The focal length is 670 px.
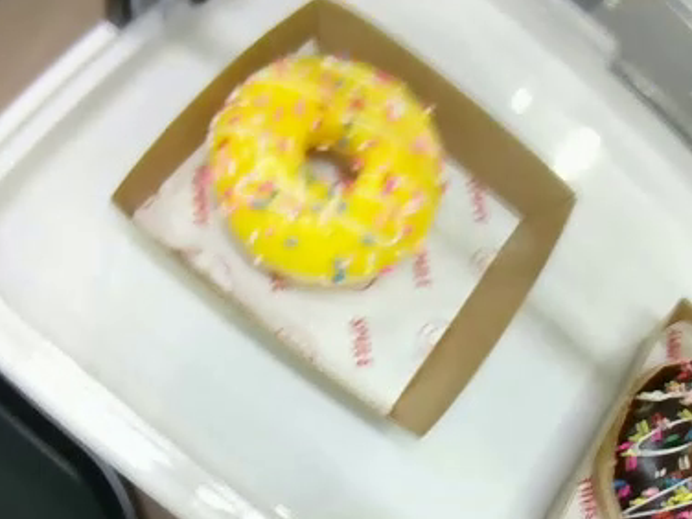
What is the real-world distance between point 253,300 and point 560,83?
0.577 feet

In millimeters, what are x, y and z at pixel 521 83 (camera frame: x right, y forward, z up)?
(81, 299, 83)

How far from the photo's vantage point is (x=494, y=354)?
0.843 feet

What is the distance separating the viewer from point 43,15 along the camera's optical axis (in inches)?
11.01

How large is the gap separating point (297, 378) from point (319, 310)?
0.027 m

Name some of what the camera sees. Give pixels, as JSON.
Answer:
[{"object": "yellow donut", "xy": [326, 166]}]

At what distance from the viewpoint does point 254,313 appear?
0.818 ft

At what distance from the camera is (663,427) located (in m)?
0.239

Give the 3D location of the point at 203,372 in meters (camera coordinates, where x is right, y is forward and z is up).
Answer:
(-0.053, 0.244, -0.042)

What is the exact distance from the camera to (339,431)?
242 millimetres

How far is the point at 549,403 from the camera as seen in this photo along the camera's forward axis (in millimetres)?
253

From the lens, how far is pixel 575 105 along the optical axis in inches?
11.75

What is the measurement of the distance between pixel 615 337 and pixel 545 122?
10.1 centimetres

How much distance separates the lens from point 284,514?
231 millimetres

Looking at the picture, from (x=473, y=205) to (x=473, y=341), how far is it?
58 millimetres
